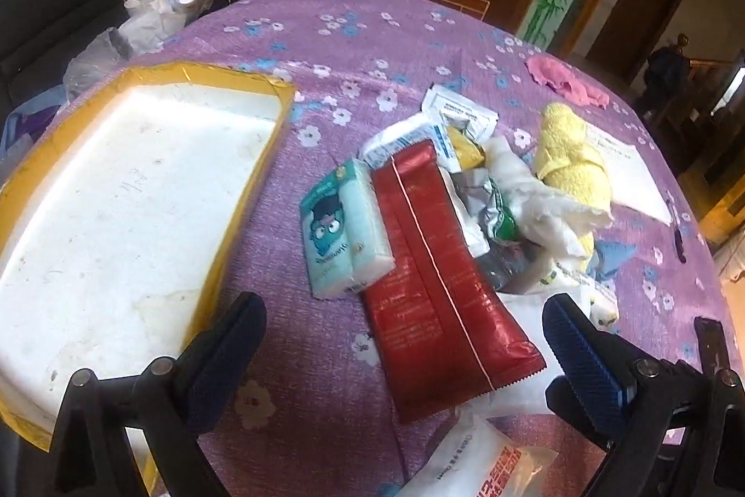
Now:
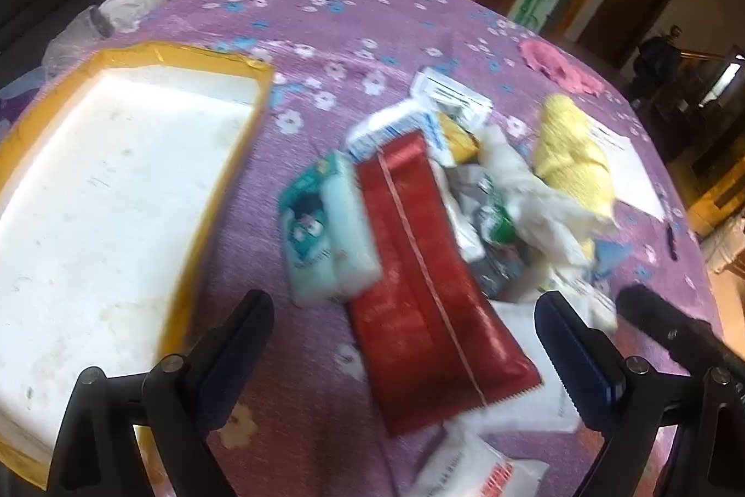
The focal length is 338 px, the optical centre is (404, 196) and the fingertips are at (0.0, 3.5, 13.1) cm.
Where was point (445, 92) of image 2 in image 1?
[453, 107]
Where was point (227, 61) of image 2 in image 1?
[250, 79]
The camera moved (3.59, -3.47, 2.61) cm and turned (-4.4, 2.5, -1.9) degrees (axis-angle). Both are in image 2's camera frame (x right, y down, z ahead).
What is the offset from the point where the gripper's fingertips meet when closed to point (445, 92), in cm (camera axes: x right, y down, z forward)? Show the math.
Match in image 1: (453, 107)
Lens distortion: too large to triangulate
Estimated depth ≈ 33.9 cm
Right of the camera ≈ 4.3 cm
Down from the camera ≈ -10.9 cm
Offset = (right, down, depth) − fingertips = (4.3, -10.9, 33.9) − (0.0, 3.5, 13.1) = (4.3, -14.4, 20.8) cm
Between the fingers? no
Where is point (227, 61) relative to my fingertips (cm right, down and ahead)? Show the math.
Match in image 1: (250, 79)
Lens distortion: too large to triangulate
Estimated depth ≈ 22.0 cm
Right of the camera ≈ -13.7 cm
Down from the camera ≈ -10.5 cm
Offset = (right, down, depth) − fingertips = (-13.7, -10.5, 22.0) − (0.0, 3.5, 13.1) = (-13.7, -14.0, 8.9) cm
Between the fingers? no
